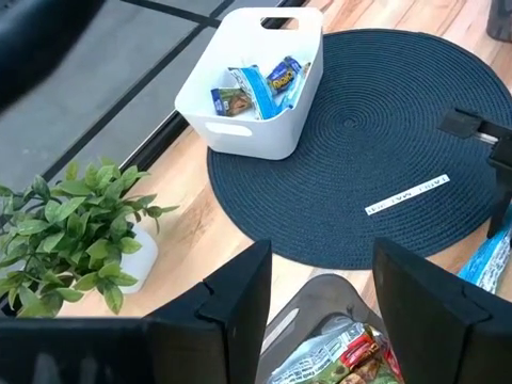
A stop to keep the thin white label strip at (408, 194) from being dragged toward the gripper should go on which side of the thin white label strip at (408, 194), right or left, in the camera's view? Left.
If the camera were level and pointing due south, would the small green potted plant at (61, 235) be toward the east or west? East.
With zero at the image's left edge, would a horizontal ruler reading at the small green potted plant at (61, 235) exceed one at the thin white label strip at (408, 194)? No.
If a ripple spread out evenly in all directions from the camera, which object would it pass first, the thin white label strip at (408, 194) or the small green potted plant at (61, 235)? The small green potted plant.
